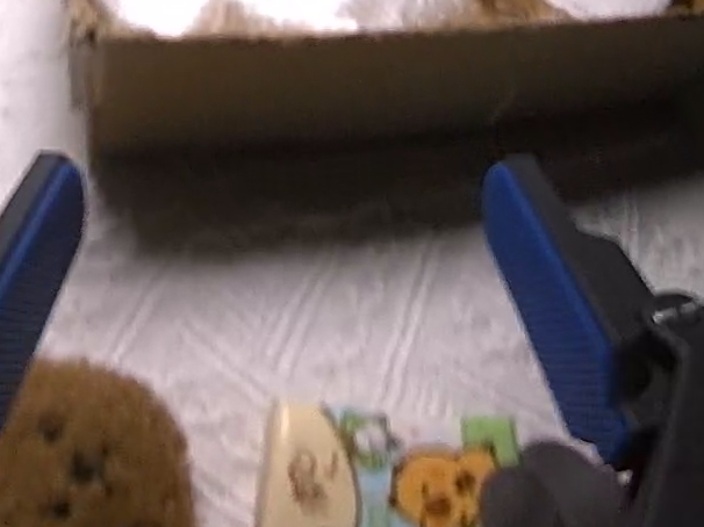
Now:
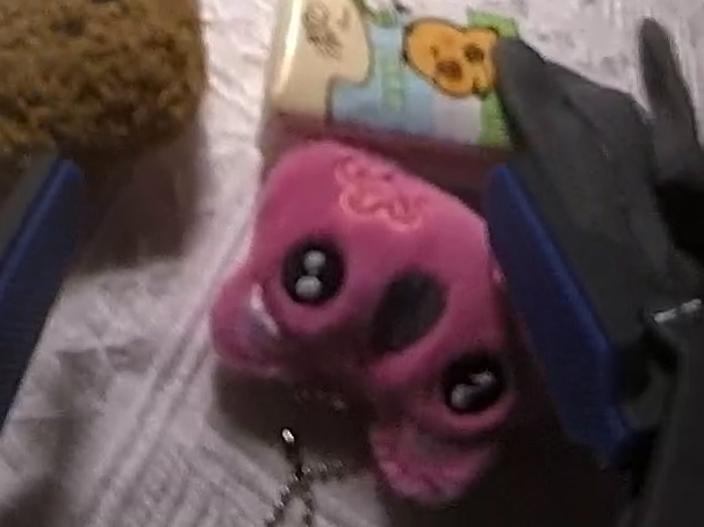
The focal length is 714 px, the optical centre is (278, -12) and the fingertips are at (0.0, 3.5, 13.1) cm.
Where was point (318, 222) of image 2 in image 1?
out of view
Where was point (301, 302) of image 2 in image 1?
out of view
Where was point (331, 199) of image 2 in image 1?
out of view
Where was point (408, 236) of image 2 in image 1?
out of view
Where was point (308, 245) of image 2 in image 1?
out of view
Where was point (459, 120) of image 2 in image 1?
out of view
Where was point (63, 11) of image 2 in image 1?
[48, 492]
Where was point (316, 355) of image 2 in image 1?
out of view
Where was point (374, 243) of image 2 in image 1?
out of view
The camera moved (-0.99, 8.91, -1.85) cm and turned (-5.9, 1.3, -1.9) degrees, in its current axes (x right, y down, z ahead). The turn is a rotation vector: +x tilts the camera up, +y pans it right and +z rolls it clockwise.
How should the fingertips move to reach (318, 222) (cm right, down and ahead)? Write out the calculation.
Same point in image 1: out of view, so can't triangulate
Estimated depth ≈ 12.6 cm
Right of the camera ≈ 0.7 cm
Down from the camera ≈ 4.3 cm
From the fingertips = (right, down, depth) - fingertips = (0.7, 4.3, 12.6) - (0.0, 3.5, 13.1) = (0.7, 0.8, -0.5) cm
Between the fingers? yes
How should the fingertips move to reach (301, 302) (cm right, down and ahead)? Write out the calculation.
Same point in image 1: out of view, so can't triangulate
Estimated depth ≈ 11.9 cm
Right of the camera ≈ 0.4 cm
Down from the camera ≈ 5.6 cm
From the fingertips = (right, down, depth) - fingertips = (0.4, 5.6, 11.9) - (0.0, 3.5, 13.1) = (0.4, 2.1, -1.2) cm
Between the fingers? maybe
